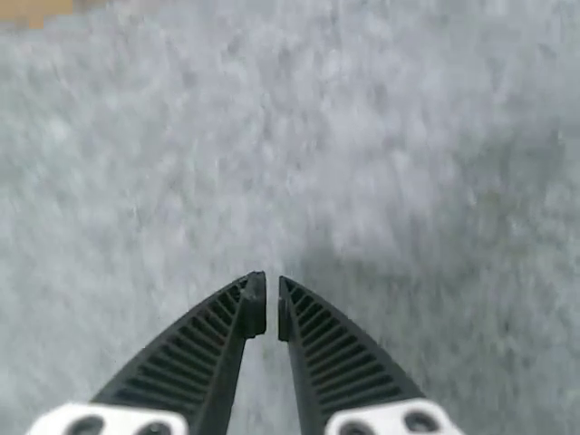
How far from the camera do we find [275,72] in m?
0.18

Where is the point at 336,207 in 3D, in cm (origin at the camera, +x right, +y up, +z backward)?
(1.5, 0.4, -16.3)

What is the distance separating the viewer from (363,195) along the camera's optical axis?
163mm

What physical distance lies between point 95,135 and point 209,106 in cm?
5.1

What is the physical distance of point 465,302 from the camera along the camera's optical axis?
15.0 centimetres

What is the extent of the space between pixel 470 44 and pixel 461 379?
0.14m

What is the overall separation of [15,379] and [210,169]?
0.11 meters

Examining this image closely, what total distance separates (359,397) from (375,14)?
169 mm

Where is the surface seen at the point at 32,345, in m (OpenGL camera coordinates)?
(-0.100, -0.048, -0.153)

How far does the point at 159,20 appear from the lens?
0.19m

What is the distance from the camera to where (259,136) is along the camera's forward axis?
17.3cm

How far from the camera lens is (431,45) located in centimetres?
18.2

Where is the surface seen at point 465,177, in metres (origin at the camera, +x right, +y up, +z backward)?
(0.066, 0.016, -0.163)

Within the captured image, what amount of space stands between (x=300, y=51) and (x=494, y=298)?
13.1 cm

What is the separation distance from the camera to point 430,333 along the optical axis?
0.484ft

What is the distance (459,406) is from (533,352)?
3.3cm

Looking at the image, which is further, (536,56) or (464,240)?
(536,56)

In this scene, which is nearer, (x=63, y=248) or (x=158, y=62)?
(x=63, y=248)

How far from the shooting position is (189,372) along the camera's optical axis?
88 millimetres

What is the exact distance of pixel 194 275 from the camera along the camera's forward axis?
0.16m
